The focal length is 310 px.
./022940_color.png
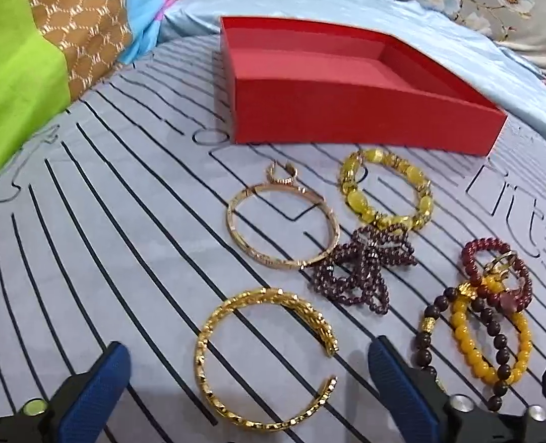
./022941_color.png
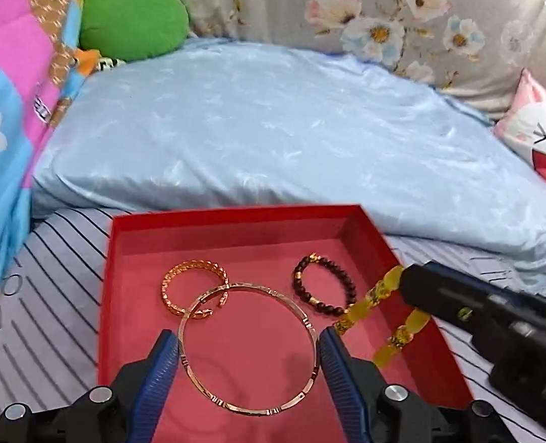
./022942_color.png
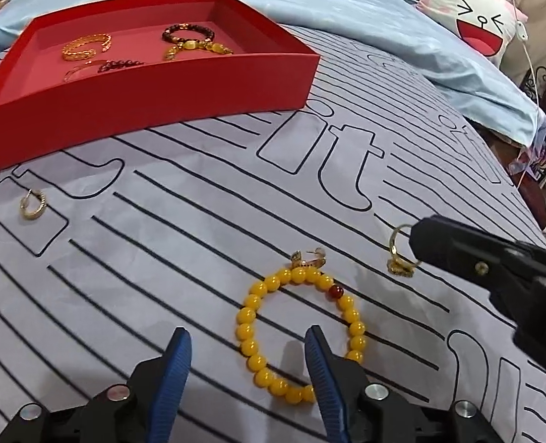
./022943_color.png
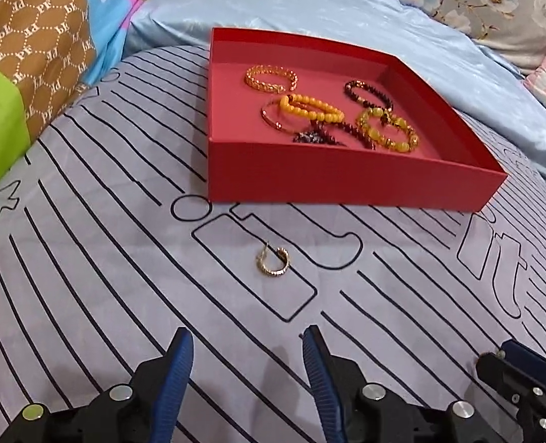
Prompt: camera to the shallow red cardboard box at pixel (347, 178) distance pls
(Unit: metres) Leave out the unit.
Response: 0.190

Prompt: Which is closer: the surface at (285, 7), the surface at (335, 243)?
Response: surface at (335, 243)

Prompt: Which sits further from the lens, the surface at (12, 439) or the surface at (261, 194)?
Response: surface at (261, 194)

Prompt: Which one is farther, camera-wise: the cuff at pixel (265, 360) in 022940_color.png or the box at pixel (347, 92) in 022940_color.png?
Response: box

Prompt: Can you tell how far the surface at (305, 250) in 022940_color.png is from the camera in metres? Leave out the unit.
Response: 0.152

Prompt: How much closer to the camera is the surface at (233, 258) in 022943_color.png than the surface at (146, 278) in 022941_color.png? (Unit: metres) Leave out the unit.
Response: 0.078

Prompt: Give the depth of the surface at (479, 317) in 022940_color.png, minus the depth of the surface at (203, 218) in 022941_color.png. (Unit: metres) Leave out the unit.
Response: -0.131

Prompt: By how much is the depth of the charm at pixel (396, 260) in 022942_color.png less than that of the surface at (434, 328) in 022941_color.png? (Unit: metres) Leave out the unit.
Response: 0.073

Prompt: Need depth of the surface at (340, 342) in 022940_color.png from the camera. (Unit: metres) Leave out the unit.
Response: 0.122

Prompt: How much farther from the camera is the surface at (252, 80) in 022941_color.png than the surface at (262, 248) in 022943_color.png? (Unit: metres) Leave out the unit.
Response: 0.446

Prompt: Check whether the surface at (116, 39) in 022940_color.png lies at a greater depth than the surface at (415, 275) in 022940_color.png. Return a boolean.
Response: true

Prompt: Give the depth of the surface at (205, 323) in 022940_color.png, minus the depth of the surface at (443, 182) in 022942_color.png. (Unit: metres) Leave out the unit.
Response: -0.108

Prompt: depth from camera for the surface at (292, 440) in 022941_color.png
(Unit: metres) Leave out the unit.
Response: 0.170

